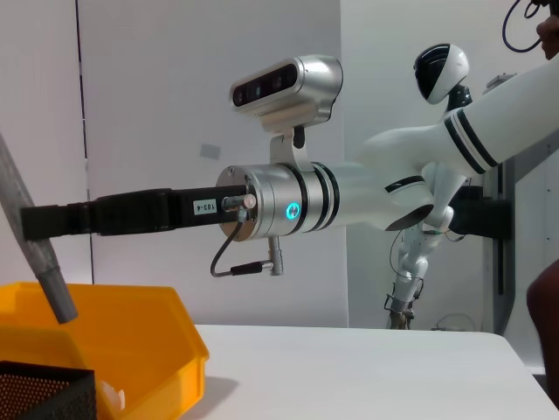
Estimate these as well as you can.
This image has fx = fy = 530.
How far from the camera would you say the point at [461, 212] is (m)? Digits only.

1.942

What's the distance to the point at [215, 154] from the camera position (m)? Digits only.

0.812

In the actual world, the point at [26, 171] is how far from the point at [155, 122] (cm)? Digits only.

20.6

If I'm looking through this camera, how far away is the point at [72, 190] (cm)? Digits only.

80.2

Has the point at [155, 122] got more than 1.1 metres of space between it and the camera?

No

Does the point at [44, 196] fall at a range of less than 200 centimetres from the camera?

Yes

